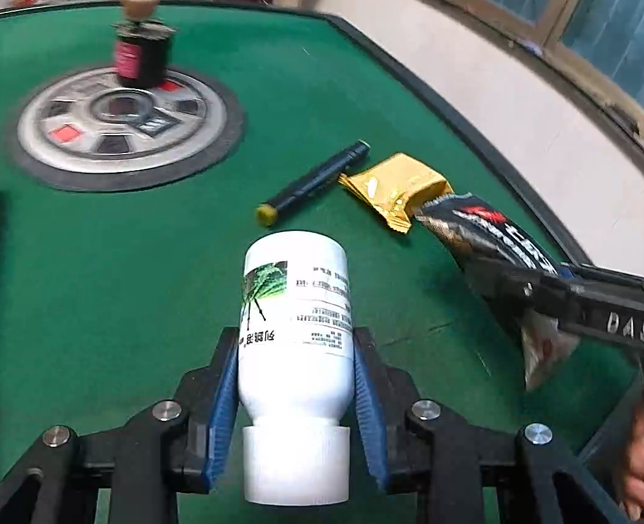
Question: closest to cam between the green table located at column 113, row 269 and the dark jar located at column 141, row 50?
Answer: The green table.

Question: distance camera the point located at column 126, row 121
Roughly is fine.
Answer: About 274 mm.

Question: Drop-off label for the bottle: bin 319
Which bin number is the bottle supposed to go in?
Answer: The bottle should go in bin 319.

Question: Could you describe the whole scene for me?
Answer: A two-jawed black gripper with blue pads is around a white plastic bottle over a green table. Beyond the bottle lie a dark marker-like stick, a shiny gold packet and a mostly black packet, with another black gripper reaching in from the right. A round grey and black panel sits at the far left with a small dark jar on it.

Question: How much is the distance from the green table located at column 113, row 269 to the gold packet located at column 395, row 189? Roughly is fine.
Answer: About 206 mm.

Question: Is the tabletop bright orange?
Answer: No, it's green.

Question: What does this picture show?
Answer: It shows a robot gripper around an upside-down white bottle at a green table with a few packets and other small items on it.

